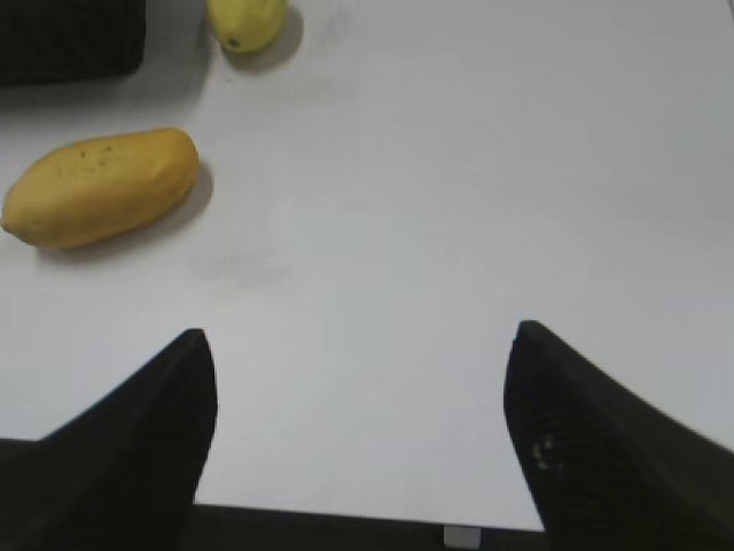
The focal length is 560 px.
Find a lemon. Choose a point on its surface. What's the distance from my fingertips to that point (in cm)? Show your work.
Where the fingertips would meet: at (364, 372), depth ≈ 12.1 cm
Lemon: at (247, 18), depth ≈ 40.5 cm
Forward = object depth − fingertip depth = 40.5 − 12.1 = 28.4 cm
Right of the fingertips ≈ -8.6 cm
Down from the fingertips ≈ -19.4 cm
Straight-line distance = √(forward² + right² + down²) = √(28.4² + (-8.6)² + (-19.4)²) = 35.5 cm
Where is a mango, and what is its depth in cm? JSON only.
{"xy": [101, 187], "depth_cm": 33.4}
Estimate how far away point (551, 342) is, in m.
0.11
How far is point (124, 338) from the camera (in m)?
0.34
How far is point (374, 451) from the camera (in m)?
0.32
